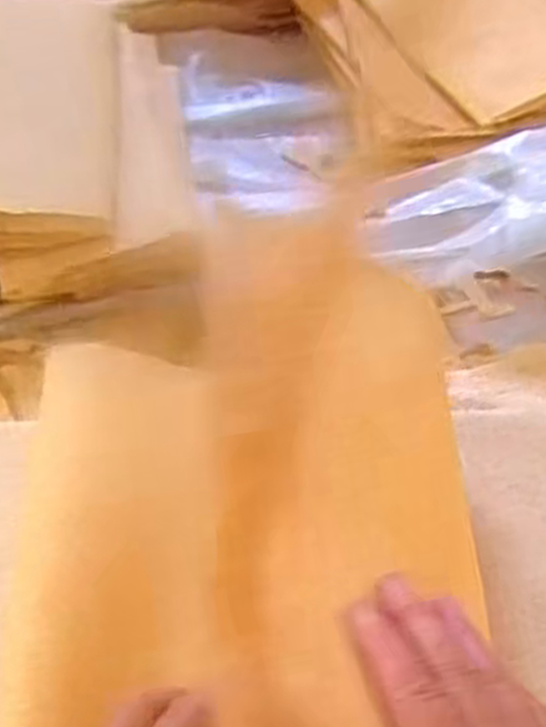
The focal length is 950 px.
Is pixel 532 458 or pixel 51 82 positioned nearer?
pixel 532 458

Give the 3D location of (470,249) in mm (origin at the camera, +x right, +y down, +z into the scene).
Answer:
(126, -71, 610)

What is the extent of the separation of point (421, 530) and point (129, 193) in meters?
0.318

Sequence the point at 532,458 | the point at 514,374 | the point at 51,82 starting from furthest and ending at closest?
the point at 51,82, the point at 514,374, the point at 532,458

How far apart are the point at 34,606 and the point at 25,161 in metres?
0.314

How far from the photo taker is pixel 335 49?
0.799 metres

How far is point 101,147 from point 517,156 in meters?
0.272

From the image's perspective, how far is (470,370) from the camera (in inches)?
23.12

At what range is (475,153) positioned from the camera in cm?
65.9

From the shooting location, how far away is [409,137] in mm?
685

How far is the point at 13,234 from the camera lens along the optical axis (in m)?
0.589

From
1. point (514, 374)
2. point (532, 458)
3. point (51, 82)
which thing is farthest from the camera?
point (51, 82)

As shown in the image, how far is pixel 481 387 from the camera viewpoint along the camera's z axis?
1.877 ft

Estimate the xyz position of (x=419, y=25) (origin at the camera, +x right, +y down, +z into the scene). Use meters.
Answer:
(0.113, -0.254, 0.757)

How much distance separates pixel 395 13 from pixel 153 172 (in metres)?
0.262

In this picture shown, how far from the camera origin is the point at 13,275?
590 mm

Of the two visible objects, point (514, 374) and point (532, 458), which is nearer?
point (532, 458)

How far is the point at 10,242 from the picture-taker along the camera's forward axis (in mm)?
589

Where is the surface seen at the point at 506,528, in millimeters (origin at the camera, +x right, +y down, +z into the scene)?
(127, 89, 501)

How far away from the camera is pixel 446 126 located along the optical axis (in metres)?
0.680

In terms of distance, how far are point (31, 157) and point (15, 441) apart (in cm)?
19.6

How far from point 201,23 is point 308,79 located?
9.9cm
